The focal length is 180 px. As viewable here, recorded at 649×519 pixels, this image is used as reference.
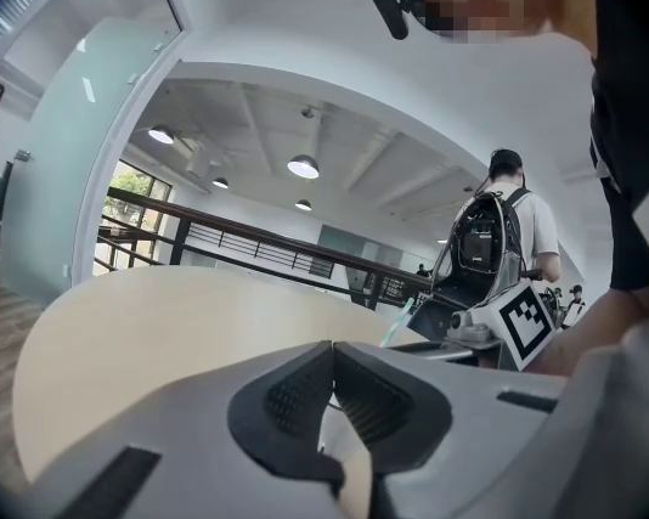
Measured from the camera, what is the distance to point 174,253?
3.459 ft

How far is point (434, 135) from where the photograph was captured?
47.95 inches

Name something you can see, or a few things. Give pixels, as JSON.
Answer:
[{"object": "dark backpack", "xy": [496, 238]}]

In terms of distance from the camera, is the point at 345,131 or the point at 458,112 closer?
the point at 458,112

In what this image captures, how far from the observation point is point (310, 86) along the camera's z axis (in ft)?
3.598

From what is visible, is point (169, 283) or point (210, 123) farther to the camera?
point (210, 123)

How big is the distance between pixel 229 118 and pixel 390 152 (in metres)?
3.955

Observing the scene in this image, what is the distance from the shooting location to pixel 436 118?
1164mm

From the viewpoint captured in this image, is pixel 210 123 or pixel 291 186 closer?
pixel 210 123

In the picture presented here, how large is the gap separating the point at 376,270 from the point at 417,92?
1.577 metres

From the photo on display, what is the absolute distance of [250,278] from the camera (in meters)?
0.822

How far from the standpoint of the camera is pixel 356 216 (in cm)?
668.0

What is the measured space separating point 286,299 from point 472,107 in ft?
8.037

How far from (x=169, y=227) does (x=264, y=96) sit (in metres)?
5.465

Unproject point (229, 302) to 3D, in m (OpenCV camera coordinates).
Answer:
(-0.280, 0.125, 0.503)

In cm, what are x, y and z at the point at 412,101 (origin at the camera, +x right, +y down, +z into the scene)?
(70.9, -130.4, 112.7)

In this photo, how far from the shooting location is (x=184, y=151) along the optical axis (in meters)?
3.348

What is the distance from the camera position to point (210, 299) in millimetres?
469
